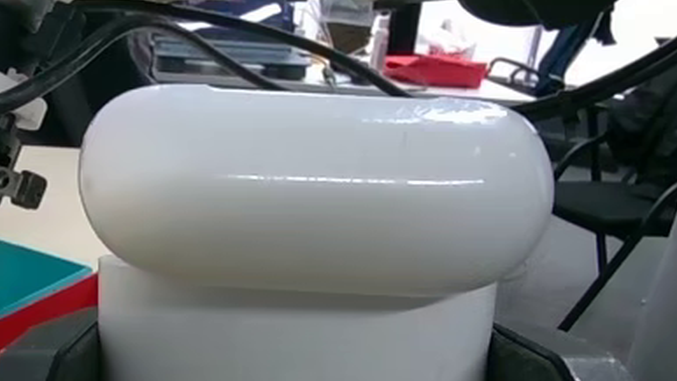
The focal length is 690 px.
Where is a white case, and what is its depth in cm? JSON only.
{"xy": [313, 288], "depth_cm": 7.9}
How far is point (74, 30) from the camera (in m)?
0.27
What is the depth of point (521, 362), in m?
0.08
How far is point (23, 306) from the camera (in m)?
0.24
